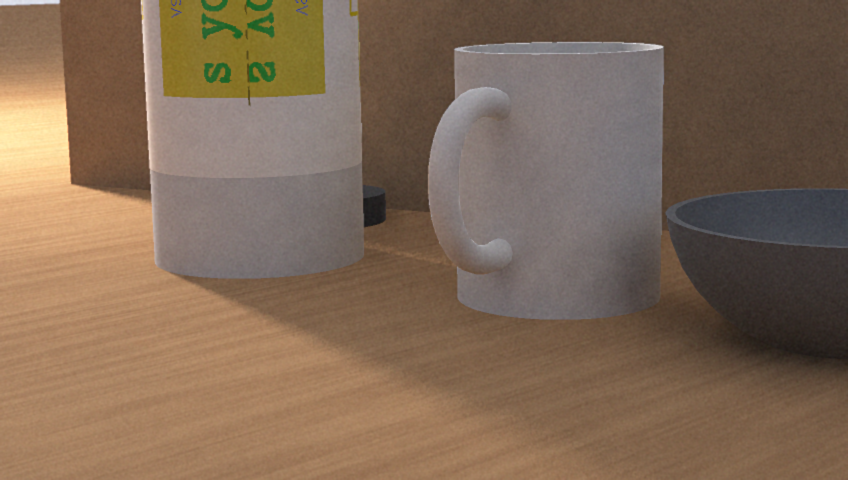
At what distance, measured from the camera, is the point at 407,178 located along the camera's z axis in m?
0.729

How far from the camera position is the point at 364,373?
0.441 metres

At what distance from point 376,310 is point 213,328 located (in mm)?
59

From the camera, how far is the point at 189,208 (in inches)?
22.79

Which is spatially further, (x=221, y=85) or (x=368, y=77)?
(x=368, y=77)

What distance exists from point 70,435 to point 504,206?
17.8 centimetres

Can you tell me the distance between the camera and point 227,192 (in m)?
0.572

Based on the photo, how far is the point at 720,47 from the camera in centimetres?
63.8

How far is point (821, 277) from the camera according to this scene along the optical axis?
0.416m

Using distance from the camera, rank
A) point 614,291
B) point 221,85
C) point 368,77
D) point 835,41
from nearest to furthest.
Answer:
1. point 614,291
2. point 221,85
3. point 835,41
4. point 368,77

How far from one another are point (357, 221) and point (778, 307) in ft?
0.725

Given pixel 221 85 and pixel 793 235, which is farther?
pixel 221 85

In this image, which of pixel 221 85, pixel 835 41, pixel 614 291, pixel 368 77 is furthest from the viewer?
pixel 368 77

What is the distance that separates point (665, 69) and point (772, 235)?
159mm

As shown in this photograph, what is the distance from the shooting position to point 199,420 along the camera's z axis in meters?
0.398

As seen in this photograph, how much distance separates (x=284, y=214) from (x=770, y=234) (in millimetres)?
187

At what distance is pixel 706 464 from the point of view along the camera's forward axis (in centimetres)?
35.6

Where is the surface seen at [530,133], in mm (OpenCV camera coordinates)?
(36, -36, 493)

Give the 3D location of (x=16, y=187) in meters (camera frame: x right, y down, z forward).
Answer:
(-0.231, -0.030, 0.832)

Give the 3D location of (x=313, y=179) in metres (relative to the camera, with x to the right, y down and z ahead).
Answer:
(-0.044, -0.024, 0.579)

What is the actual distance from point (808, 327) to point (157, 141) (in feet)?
0.909

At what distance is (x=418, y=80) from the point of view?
71.6 centimetres

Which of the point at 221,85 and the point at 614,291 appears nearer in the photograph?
the point at 614,291
